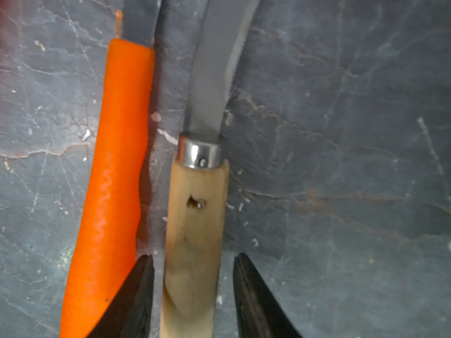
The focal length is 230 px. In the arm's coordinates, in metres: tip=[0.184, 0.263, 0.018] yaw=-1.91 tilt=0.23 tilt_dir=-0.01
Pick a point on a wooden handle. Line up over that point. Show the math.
Wooden handle: pixel (197, 215)
Spot straight below the gripper: (195, 267)
Error right in the image: about 0.000 m
Error up in the image: about 0.029 m
Image right, in the arm's axes = (cos(yaw), sin(yaw)) = (cos(-1.91), sin(-1.91)) = (-0.333, -0.943)
Image up, in the arm's axes = (-sin(yaw), cos(yaw)) = (0.943, -0.333)
Move = error right * image right + error up * image up = 0.000 * (-0.333, -0.943) + 0.029 * (0.943, -0.333) = (0.027, -0.010) m
New position = tip + move = (0.184, 0.263) + (0.027, -0.010) = (0.211, 0.253) m
Length of the move = sqrt(0.027^2 + (-0.010)^2) = 0.029 m
Lined up before moving (within 0.02 m)? 0.029 >= 0.02, so no
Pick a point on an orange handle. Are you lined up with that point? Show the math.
Orange handle: pixel (112, 179)
Spot straight below the gripper: (195, 267)
Error right in the image: about -0.030 m
Error up in the image: about 0.037 m
Image right, in the arm's axes = (cos(yaw), sin(yaw)) = (cos(-1.91), sin(-1.91)) = (-0.333, -0.943)
Image up, in the arm's axes = (-sin(yaw), cos(yaw)) = (0.943, -0.333)
Move = error right * image right + error up * image up = -0.030 * (-0.333, -0.943) + 0.037 * (0.943, -0.333) = (0.045, 0.016) m
New position = tip + move = (0.184, 0.263) + (0.045, 0.016) = (0.229, 0.279) m
Length of the move = sqrt(0.045^2 + 0.016^2) = 0.048 m
Lined up (within 0.02 m)? 0.048 >= 0.02, so no
